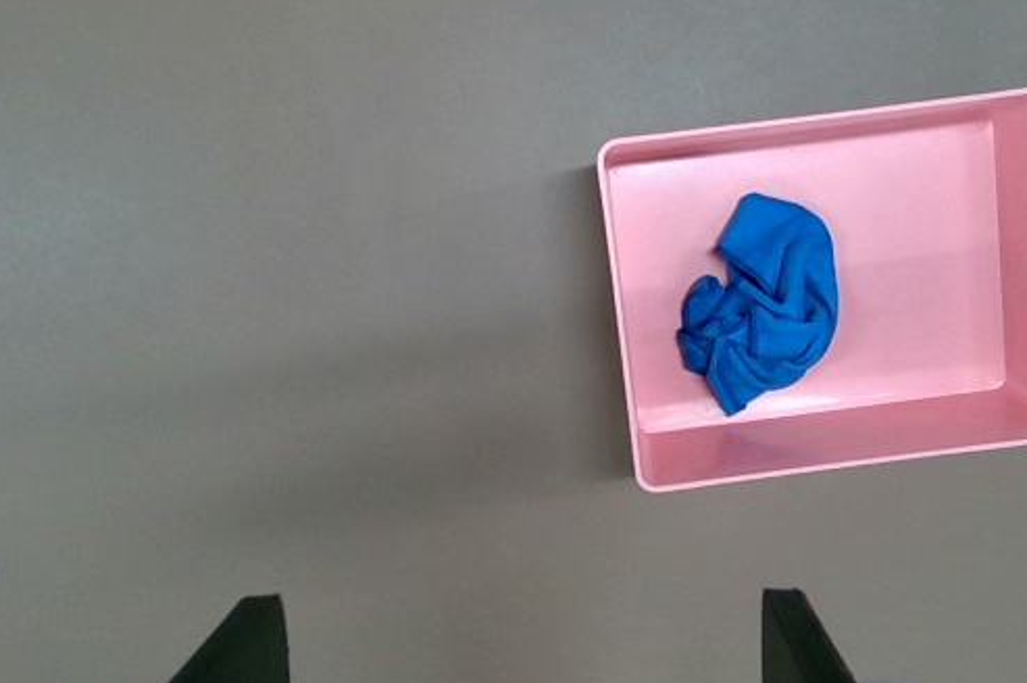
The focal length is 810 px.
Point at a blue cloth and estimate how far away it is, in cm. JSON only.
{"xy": [755, 332], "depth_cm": 59.9}
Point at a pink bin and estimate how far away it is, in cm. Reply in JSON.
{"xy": [955, 205], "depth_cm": 62.4}
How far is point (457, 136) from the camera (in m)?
0.614
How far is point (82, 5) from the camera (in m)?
0.598
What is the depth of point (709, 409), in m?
0.651
